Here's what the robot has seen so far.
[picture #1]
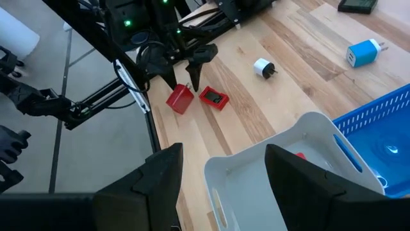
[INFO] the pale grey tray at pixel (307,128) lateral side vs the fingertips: Right.
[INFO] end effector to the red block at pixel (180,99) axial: 14 inches.
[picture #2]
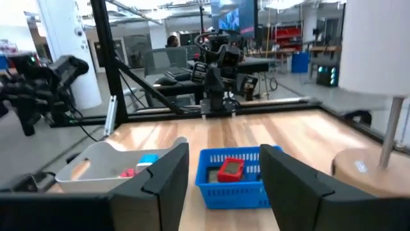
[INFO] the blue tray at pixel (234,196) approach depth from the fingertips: 6 inches.
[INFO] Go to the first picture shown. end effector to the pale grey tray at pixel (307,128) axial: 8 inches.
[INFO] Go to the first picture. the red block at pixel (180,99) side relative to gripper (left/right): Left.
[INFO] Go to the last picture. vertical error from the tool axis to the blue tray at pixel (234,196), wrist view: Down 7 inches.
